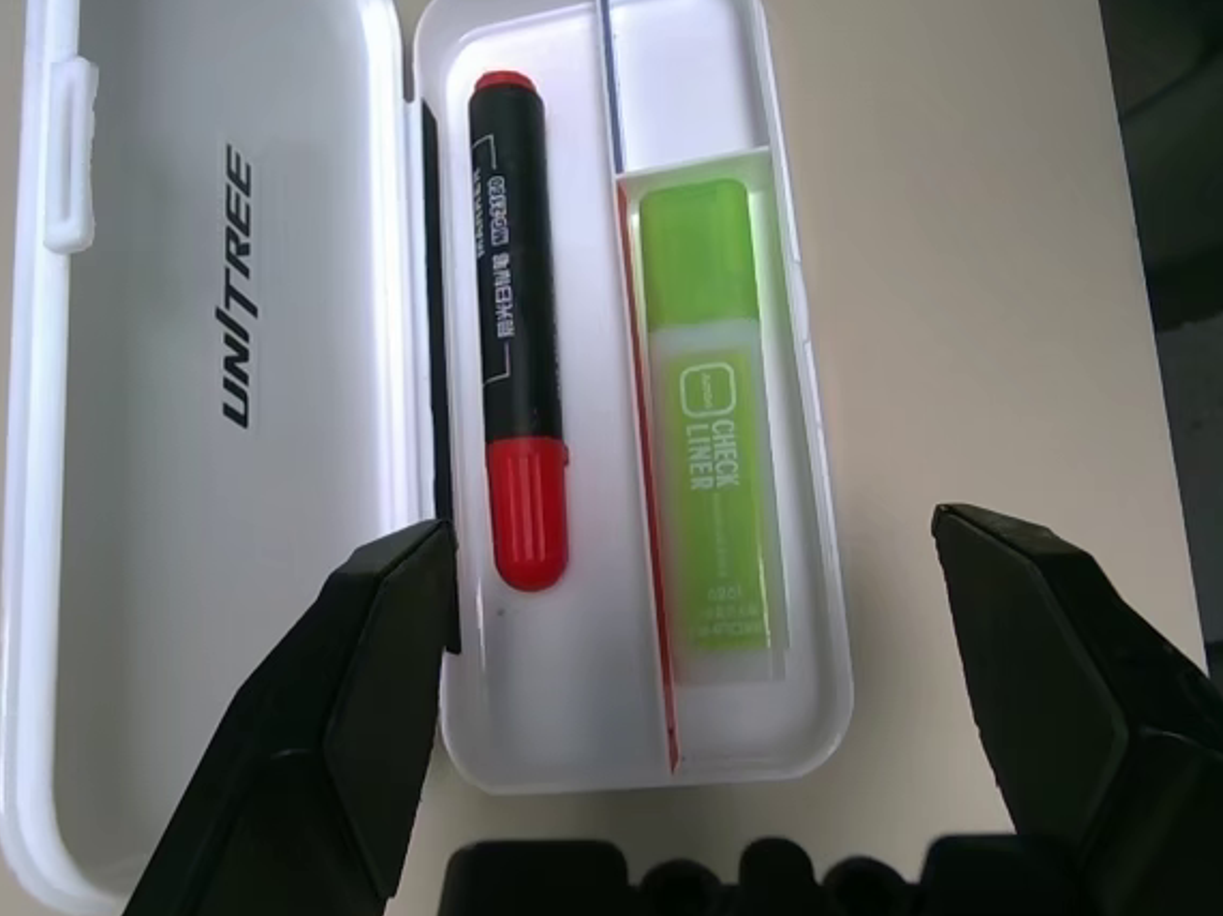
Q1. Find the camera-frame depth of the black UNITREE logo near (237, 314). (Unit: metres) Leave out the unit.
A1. 0.149

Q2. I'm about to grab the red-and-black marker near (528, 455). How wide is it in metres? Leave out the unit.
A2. 0.016

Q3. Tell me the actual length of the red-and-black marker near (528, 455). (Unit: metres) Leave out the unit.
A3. 0.123

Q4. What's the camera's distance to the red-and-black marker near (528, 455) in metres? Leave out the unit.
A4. 0.182

